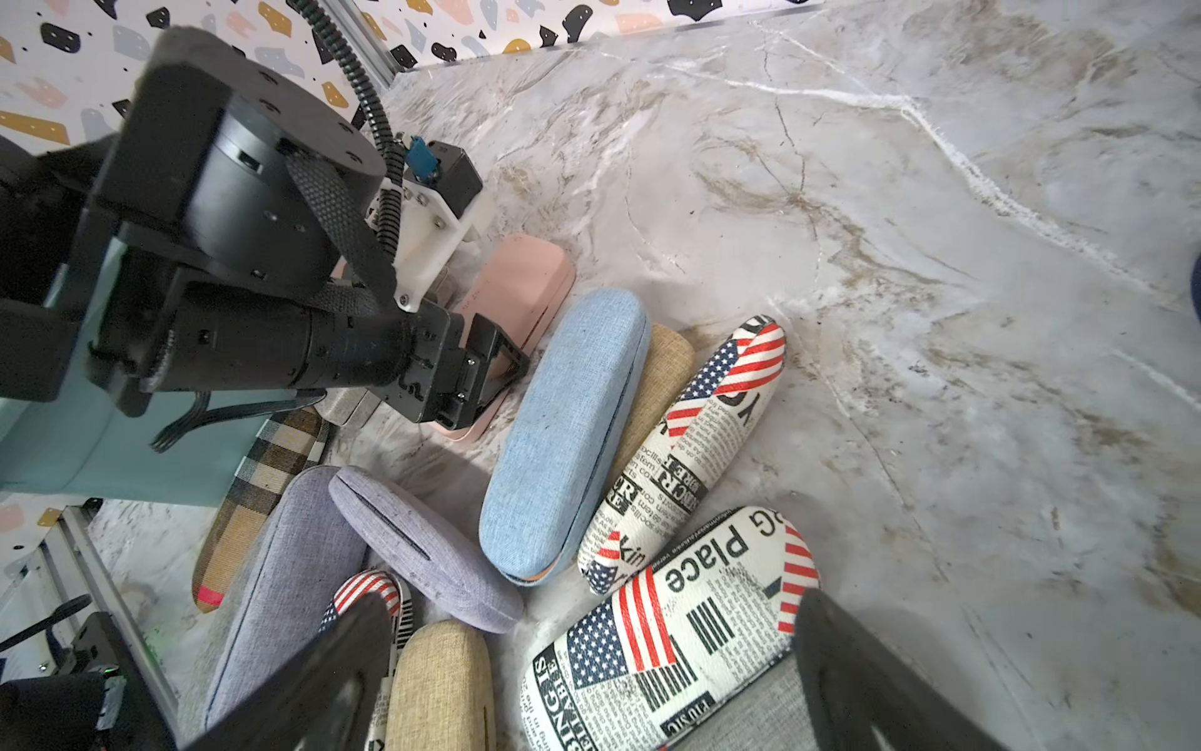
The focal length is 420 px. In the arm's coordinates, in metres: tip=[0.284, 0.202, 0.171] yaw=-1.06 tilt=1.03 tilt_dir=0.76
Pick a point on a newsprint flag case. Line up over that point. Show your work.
Newsprint flag case: at (670, 636)
Spot straight below the gripper: (692, 622)
Gap right in the picture ~ -0.010 m
Gap up in the picture ~ -0.006 m
Picture right, in the arm's axes = (cos(yaw), sin(yaw)) = (cos(-1.06), sin(-1.06)) = (0.489, -0.872)
Picture up, in the arm's axes = (-sin(yaw), cos(yaw)) = (0.872, 0.489)
Move = gap right * picture right + gap up * picture up = -0.010 * (0.489, -0.872) + (-0.006) * (0.872, 0.489) = (-0.010, 0.006) m
New position = tip + move = (0.284, 0.202) + (-0.010, 0.006) = (0.274, 0.208) m
Distance to move = sqrt((-0.010)**2 + 0.006**2) = 0.012 m
Already lined up (within 0.02 m)? 0.012 < 0.02, so yes
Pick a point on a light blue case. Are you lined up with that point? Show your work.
Light blue case: at (564, 436)
Spot straight below the gripper: (692, 622)
Gap right in the picture ~ -0.050 m
Gap up in the picture ~ 0.076 m
Picture right, in the arm's axes = (cos(yaw), sin(yaw)) = (cos(-1.06), sin(-1.06)) = (0.489, -0.872)
Picture up, in the arm's axes = (-sin(yaw), cos(yaw)) = (0.872, 0.489)
Move = gap right * picture right + gap up * picture up = -0.050 * (0.489, -0.872) + 0.076 * (0.872, 0.489) = (0.042, 0.081) m
New position = tip + move = (0.284, 0.202) + (0.042, 0.081) = (0.326, 0.283) m
Distance to move = sqrt(0.042**2 + 0.081**2) = 0.091 m
Lined up (within 0.02 m)? 0.091 >= 0.02, so no
